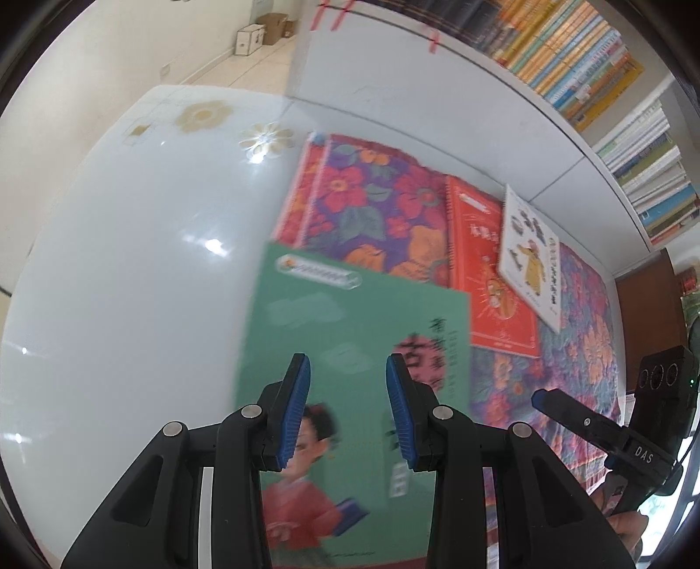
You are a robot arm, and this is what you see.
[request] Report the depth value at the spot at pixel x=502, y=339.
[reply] 27.2 cm
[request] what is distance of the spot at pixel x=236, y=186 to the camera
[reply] 25.8 cm
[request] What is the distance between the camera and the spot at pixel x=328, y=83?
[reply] 30.9 cm
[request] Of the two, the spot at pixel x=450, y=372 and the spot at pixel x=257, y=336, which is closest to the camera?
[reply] The spot at pixel x=257, y=336
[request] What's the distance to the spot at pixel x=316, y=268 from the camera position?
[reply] 17.7 cm
